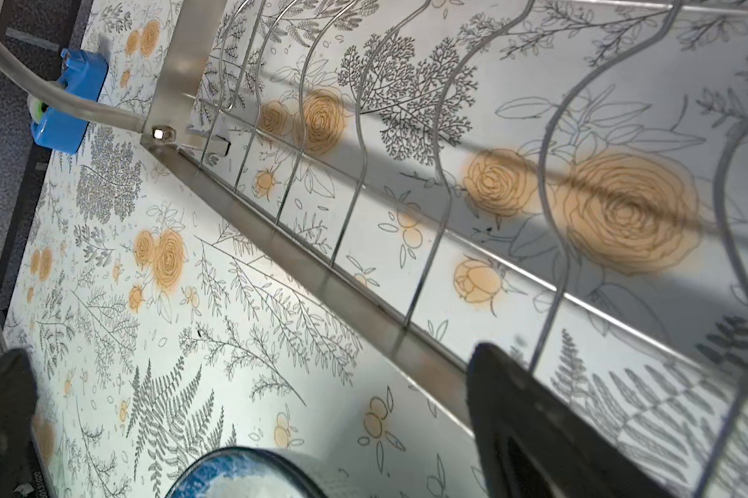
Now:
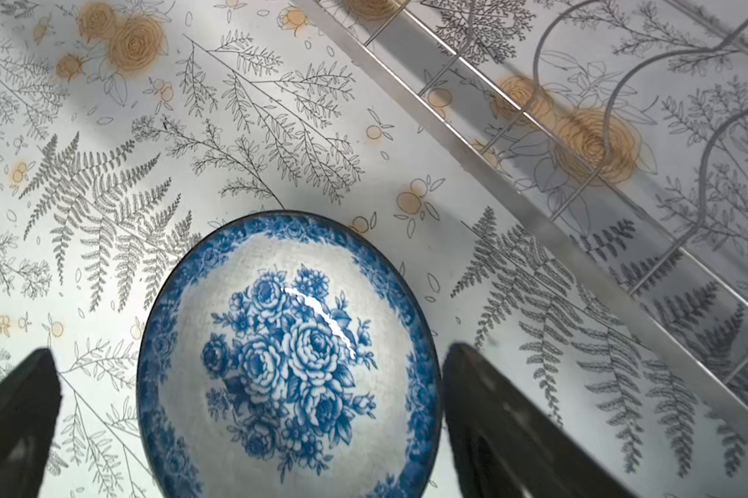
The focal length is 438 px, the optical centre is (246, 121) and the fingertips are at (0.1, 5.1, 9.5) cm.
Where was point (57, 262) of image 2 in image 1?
out of view
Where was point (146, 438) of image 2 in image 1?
out of view
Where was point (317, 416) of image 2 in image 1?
out of view
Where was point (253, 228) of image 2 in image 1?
[206, 475]
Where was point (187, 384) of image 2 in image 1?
out of view
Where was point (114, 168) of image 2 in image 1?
[175, 390]
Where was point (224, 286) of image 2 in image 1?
out of view
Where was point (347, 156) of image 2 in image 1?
[343, 321]
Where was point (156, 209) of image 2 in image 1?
[209, 428]
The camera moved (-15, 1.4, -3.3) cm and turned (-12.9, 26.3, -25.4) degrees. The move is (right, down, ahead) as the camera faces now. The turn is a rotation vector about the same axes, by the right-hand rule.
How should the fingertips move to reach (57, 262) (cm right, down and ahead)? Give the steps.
In image 1: out of view, so can't triangulate
Depth ≈ 29.6 cm
Right of the camera ≈ -12.8 cm
Down from the camera ≈ 8.9 cm
Offset = (right, down, depth) − fingertips = (-12.8, 8.9, 29.6) − (0.1, 5.1, 9.5) = (-12.9, 3.8, 20.1) cm
If I closed now, would that point be between the fingertips? no
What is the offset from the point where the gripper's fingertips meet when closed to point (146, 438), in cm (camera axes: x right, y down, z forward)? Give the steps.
In image 1: out of view, so can't triangulate
Depth ≈ 16.7 cm
Right of the camera ≈ -3.8 cm
Down from the camera ≈ 11.3 cm
Offset = (right, down, depth) − fingertips = (-3.8, 11.3, 16.7) − (0.1, 5.1, 9.5) = (-3.9, 6.2, 7.2) cm
If I closed now, would that point be between the fingertips? no
